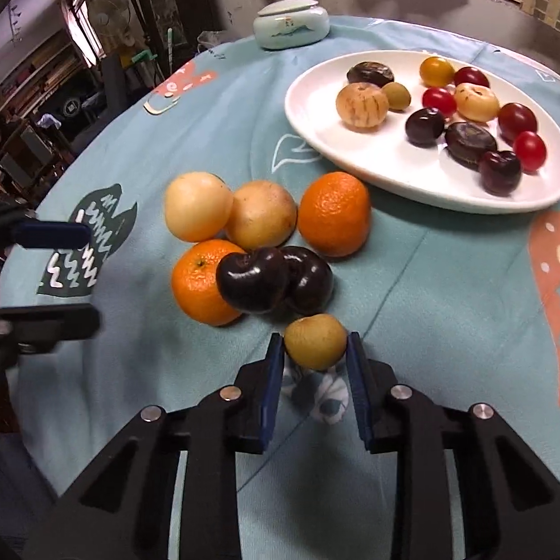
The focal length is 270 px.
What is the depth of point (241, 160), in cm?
20.6
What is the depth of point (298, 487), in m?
0.10
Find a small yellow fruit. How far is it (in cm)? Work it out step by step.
Location: (316, 339)
Edges: (284, 342), (346, 342)
Span in the image = 346 − 284 = 62 px
Real span ≈ 2.7 cm
Depth = focal length × real span ÷ span in the image = 270 × 2.7 ÷ 62 = 11.8 cm
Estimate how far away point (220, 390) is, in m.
0.08
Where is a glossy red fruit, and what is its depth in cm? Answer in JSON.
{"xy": [437, 99], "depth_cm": 18.0}
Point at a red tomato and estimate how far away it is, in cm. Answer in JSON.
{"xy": [529, 147], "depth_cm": 14.4}
